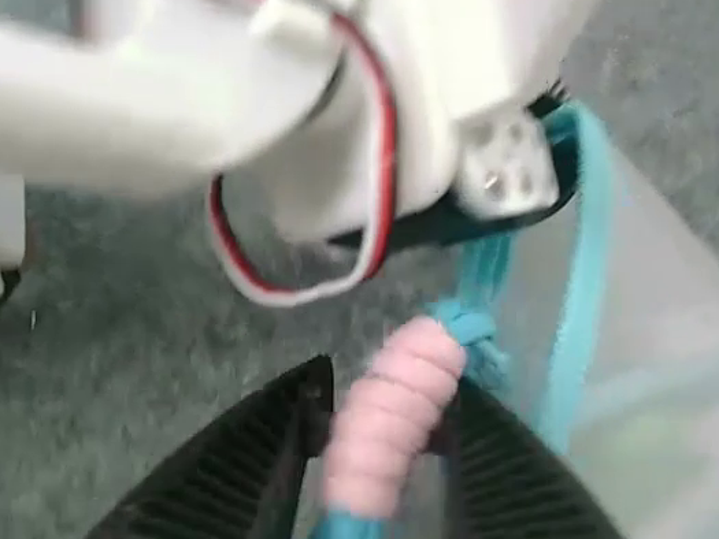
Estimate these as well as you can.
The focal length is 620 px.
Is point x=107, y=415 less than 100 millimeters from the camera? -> No.
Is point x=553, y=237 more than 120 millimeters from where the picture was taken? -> Yes.
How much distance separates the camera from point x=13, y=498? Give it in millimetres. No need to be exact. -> 216
